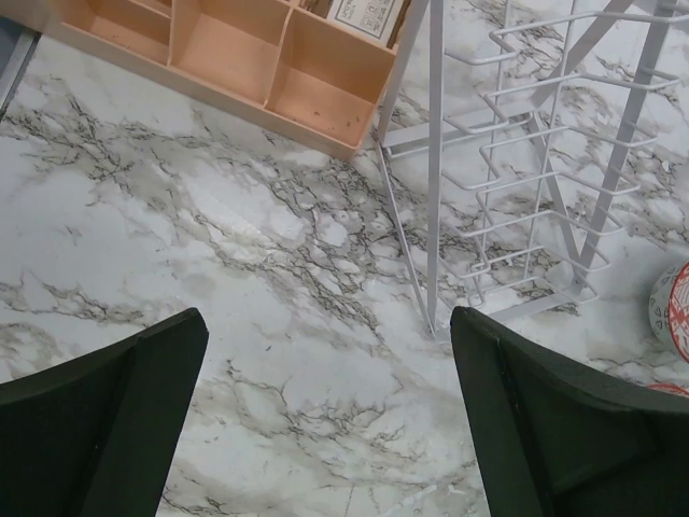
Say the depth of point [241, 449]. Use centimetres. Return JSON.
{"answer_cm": 36.7}
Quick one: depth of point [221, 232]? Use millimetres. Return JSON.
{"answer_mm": 369}
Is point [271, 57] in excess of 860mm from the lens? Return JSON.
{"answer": false}
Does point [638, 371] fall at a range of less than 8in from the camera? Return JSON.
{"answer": false}
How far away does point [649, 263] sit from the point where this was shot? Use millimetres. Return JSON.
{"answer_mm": 432}
